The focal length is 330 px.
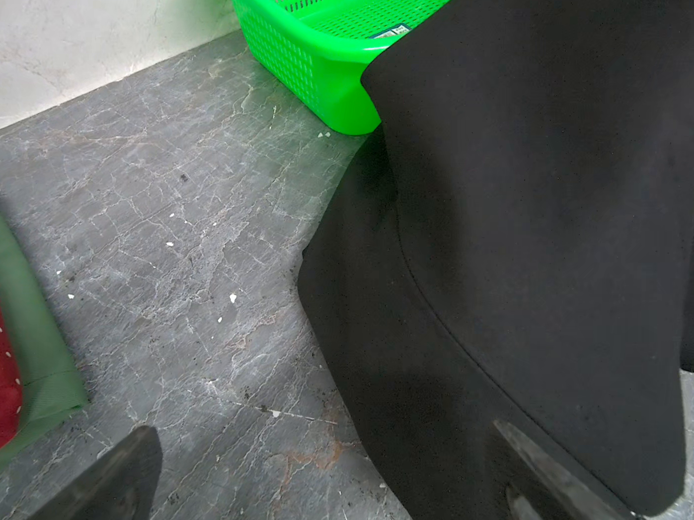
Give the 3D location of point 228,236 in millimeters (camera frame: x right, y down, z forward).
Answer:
(-93, -17, 254)

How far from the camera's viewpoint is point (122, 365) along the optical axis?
20.1cm

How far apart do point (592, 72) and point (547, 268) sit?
0.071m

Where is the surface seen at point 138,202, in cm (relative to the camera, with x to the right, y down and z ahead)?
(-17.5, -4.5, 26.7)

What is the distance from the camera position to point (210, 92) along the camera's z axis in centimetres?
34.5

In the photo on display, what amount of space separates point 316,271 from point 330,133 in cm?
15.6

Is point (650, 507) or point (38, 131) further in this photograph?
point (38, 131)

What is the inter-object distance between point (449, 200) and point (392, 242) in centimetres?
4.7

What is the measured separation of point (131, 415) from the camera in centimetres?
18.8

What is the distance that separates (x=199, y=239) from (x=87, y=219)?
97 millimetres

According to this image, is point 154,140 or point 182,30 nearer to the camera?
point 154,140

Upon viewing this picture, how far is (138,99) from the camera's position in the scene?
335 millimetres

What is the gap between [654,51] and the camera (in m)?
0.127

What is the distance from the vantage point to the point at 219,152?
301 millimetres

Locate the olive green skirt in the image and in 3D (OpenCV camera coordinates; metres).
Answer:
[23, 306], at (-0.206, 0.028, 0.197)

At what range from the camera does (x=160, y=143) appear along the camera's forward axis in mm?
303

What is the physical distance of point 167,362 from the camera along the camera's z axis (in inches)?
8.01

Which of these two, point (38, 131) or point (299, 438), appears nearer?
point (299, 438)
